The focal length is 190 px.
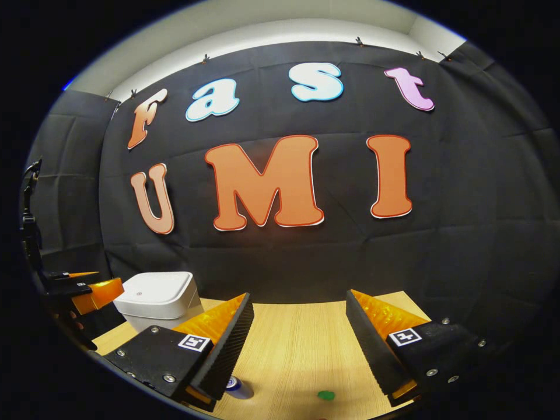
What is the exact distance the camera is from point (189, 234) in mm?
653

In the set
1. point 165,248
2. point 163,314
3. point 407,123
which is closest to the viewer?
point 163,314

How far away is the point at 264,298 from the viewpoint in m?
0.630

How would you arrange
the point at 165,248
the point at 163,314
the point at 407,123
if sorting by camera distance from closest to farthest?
the point at 163,314
the point at 407,123
the point at 165,248

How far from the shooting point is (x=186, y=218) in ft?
2.130

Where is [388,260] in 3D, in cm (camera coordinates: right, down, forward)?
(36.4, 18.3, 54.8)

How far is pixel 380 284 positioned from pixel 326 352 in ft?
1.133

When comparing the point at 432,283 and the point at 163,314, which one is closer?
the point at 163,314

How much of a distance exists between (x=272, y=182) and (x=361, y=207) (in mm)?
280

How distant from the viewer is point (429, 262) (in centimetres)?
52.5

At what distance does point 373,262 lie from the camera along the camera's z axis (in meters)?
0.557

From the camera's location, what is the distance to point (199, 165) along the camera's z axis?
24.42 inches

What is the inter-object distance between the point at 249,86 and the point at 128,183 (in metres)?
0.679

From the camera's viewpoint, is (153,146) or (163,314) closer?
(163,314)

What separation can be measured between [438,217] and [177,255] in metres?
1.017

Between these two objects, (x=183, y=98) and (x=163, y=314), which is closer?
(x=163, y=314)

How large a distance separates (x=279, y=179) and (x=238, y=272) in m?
0.380

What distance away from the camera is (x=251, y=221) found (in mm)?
598

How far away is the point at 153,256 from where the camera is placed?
70.1 centimetres

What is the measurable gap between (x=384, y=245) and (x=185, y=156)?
0.775 m

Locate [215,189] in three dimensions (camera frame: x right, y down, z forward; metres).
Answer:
(-0.214, -0.082, 0.615)

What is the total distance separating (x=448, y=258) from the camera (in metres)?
0.507

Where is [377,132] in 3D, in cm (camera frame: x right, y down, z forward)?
(30.6, -29.0, 51.5)
